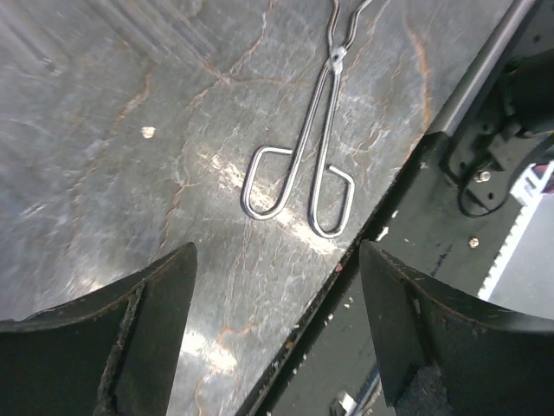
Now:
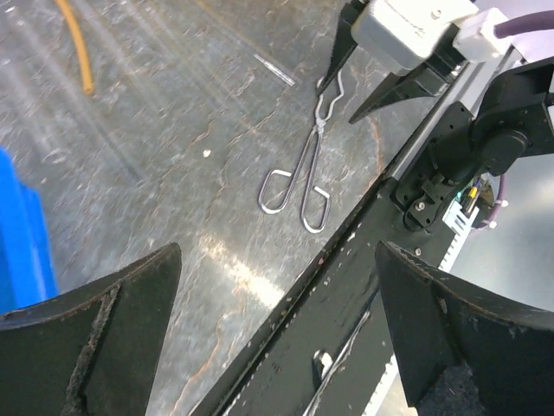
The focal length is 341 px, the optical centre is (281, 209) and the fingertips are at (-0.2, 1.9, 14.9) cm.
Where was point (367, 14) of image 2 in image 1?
out of view
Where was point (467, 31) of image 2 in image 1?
out of view
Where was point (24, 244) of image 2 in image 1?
out of view
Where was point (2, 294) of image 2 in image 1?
out of view
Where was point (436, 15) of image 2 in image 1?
out of view
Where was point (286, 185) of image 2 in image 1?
[285, 169]
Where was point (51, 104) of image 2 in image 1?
out of view
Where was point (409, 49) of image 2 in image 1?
out of view
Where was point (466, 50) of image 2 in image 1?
out of view
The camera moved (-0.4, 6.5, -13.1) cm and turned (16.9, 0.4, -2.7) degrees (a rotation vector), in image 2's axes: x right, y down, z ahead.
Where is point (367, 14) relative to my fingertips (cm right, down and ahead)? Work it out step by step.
Match in image 1: out of view, so can't triangulate
Estimated depth ~ 17.6 cm
Right of the camera = (x - centre x) * depth / focal length = (367 - 281) * 17.6 / 341 = 4.4 cm
Down from the camera = (y - centre y) * depth / focal length = (14 - 209) * 17.6 / 341 = -10.1 cm
Offset = (right, down, depth) - fingertips = (4.4, -10.1, 17.6) - (-0.2, 1.9, 14.9) = (4.6, -12.0, 2.7) cm
If I closed now, would that point be between the fingertips? no
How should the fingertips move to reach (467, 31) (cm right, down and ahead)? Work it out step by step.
Match in image 1: out of view, so can't triangulate
Estimated depth ~ 16.7 cm
Right of the camera = (x - centre x) * depth / focal length = (467 - 281) * 16.7 / 341 = 9.1 cm
Down from the camera = (y - centre y) * depth / focal length = (31 - 209) * 16.7 / 341 = -8.7 cm
Offset = (right, down, depth) - fingertips = (9.1, -8.7, 16.7) - (-0.2, 1.9, 14.9) = (9.3, -10.6, 1.8) cm
If I closed now, would that point be between the fingertips? no
